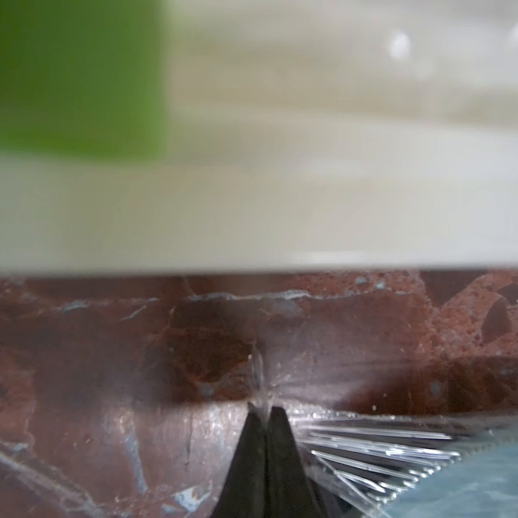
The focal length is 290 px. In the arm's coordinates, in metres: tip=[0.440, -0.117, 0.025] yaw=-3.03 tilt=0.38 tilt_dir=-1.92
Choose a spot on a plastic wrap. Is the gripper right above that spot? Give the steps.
Plastic wrap: at (387, 475)
Going straight down, the gripper lands at: (261, 398)
Gap right in the image: about 0.047 m
Gap up in the image: about -0.030 m
Image right, in the arm's axes = (cos(yaw), sin(yaw)) = (cos(-3.03), sin(-3.03)) = (-0.994, -0.111)
Image up, in the arm's axes = (-sin(yaw), cos(yaw)) = (0.111, -0.994)
Move = gap right * image right + gap up * image up = 0.047 * (-0.994, -0.111) + (-0.030) * (0.111, -0.994) = (-0.050, 0.025) m
Goal = tip + move = (0.440, -0.117) + (-0.050, 0.025) = (0.390, -0.092) m
Length of the move = sqrt((-0.050)^2 + 0.025^2) = 0.056 m
Lined up (within 0.02 m)? 0.056 >= 0.02, so no
